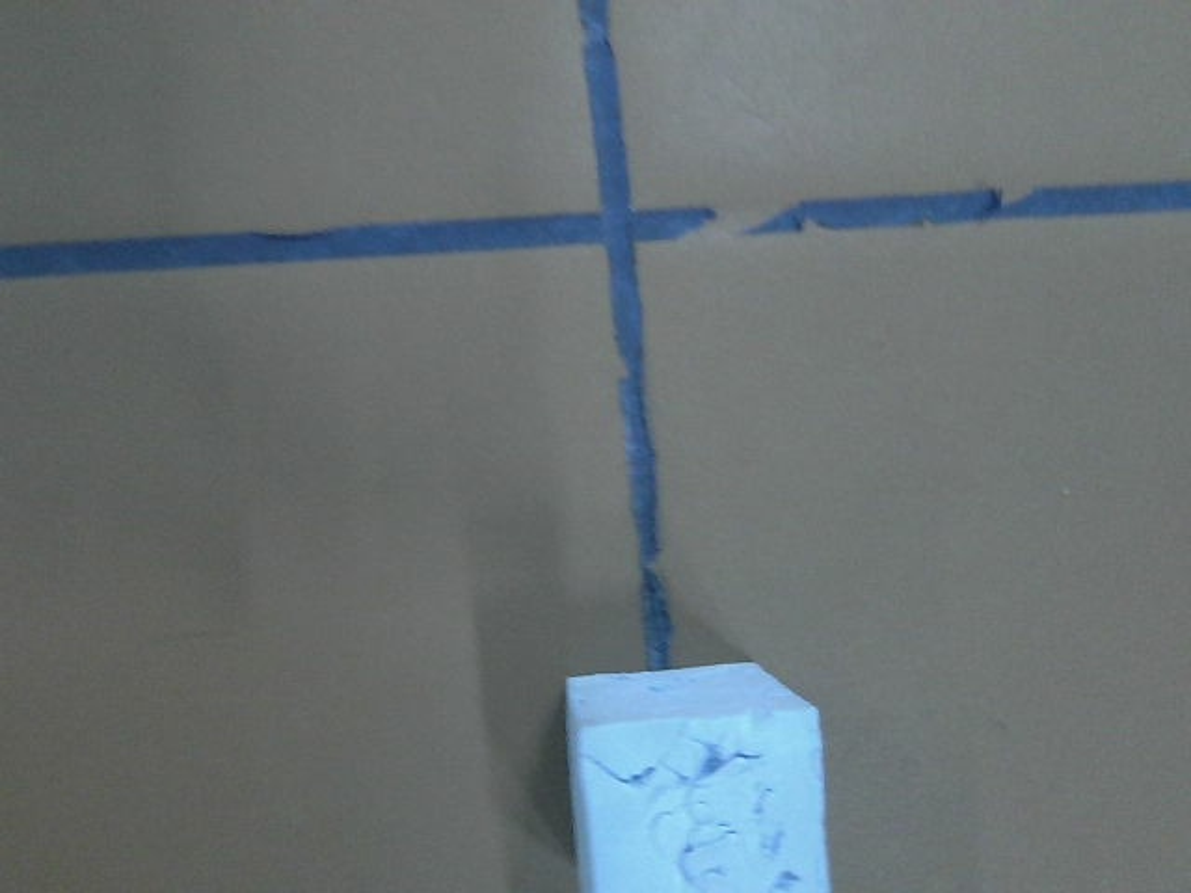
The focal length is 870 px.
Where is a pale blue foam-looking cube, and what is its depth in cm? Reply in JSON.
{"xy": [696, 763], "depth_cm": 20.1}
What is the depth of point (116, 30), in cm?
26.1
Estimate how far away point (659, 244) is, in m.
0.271
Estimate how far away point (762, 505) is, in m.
0.270
